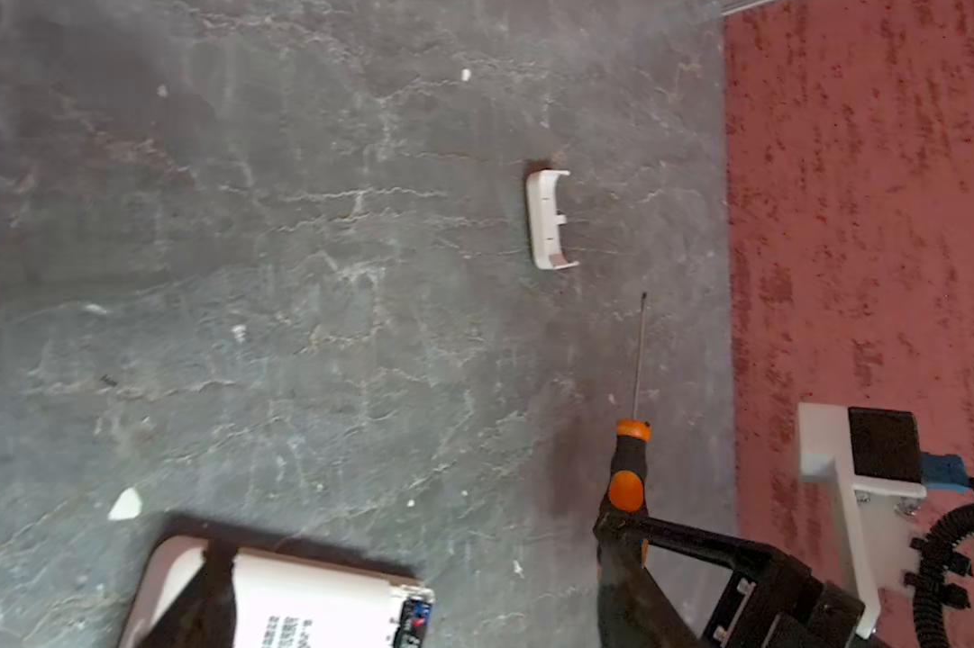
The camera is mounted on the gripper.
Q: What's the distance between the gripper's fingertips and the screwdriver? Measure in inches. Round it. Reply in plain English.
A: About 10 inches from the screwdriver.
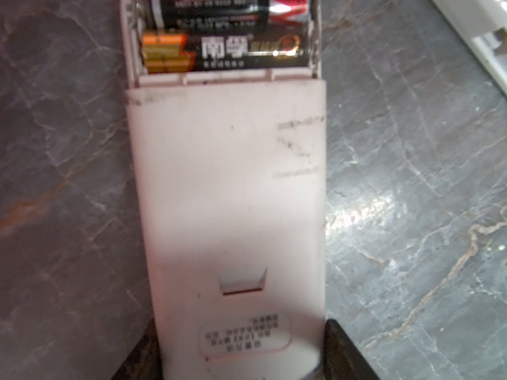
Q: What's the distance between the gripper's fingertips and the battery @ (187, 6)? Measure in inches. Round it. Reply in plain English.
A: About 4 inches from the battery @ (187, 6).
